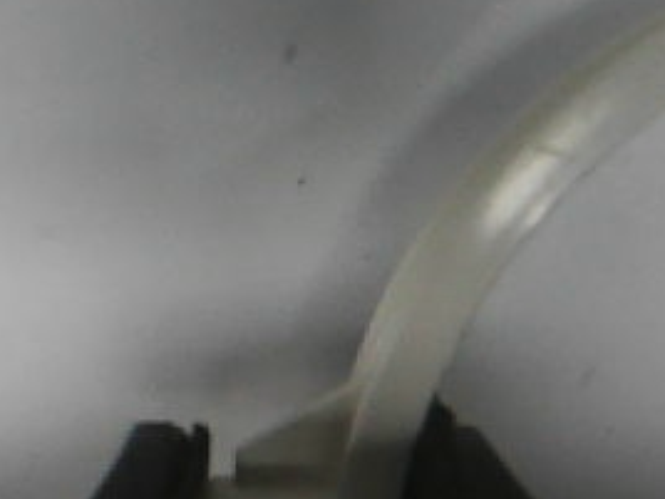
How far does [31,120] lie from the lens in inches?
5.41

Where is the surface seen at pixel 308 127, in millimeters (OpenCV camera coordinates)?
(-3, -14, 141)

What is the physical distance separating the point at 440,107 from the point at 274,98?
2.0cm

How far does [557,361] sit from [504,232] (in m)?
0.035

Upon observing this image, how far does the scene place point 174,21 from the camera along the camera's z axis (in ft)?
0.452

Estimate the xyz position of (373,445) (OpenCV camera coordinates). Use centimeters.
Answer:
(0.4, 1.9, 11.8)

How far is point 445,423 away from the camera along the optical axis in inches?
4.81

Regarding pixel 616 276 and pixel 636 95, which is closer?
pixel 636 95

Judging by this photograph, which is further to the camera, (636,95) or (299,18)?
(299,18)

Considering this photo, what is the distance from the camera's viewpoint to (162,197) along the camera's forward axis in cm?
14.0

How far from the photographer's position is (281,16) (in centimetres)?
13.9

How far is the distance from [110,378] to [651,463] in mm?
67

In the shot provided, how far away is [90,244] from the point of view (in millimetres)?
140

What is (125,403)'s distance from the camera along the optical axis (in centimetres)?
14.3

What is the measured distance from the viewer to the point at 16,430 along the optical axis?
0.465 ft

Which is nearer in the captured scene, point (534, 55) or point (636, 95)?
point (636, 95)

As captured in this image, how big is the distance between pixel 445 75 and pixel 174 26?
0.105 ft

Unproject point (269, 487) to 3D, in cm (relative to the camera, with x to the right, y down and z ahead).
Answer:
(-0.6, 2.4, 12.2)

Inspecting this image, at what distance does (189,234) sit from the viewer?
0.141 metres

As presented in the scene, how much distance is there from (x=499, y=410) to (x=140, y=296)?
45mm

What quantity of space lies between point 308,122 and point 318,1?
1.4 centimetres
